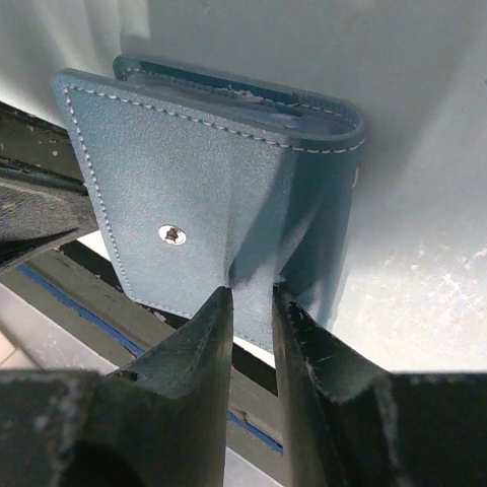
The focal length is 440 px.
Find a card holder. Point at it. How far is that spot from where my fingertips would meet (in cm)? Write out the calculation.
Where the fingertips would meet: pixel (252, 295), depth: about 14.9 cm
Card holder: pixel (219, 154), depth: about 10.4 cm
Forward = object depth - fingertip depth = 10.4 - 14.9 = -4.5 cm
Right of the fingertips: about -0.8 cm
Down from the fingertips: about -3.9 cm
Straight-line distance = sqrt(forward^2 + right^2 + down^2) = sqrt((-4.5)^2 + (-0.8)^2 + (-3.9)^2) = 6.0 cm
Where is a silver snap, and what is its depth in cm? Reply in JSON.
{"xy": [170, 233], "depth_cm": 13.5}
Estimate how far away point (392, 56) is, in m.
0.089
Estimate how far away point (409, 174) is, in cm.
10.4
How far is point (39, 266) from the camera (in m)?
0.288
